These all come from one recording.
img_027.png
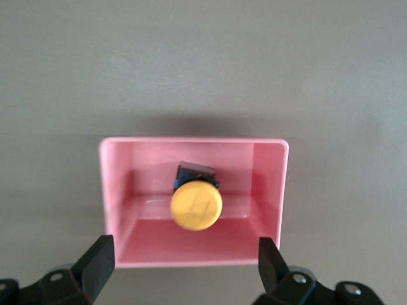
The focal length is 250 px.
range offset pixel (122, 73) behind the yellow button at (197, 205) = 55 millimeters
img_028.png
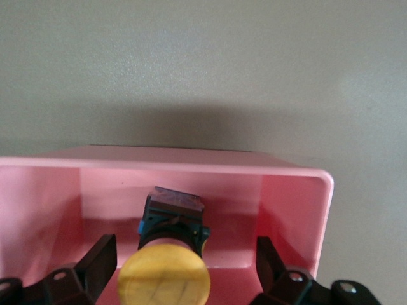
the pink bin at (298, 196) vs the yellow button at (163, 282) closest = the yellow button
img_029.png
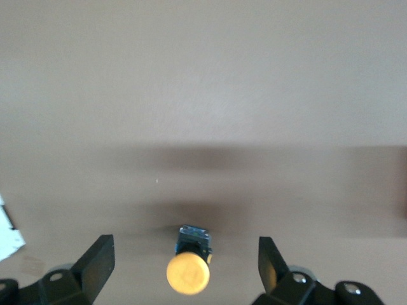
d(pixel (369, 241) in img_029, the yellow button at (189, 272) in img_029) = 223 millimeters
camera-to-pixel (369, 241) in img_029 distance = 290 millimeters
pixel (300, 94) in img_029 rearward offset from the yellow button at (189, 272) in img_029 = 61 millimeters
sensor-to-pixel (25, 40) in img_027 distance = 224 millimeters
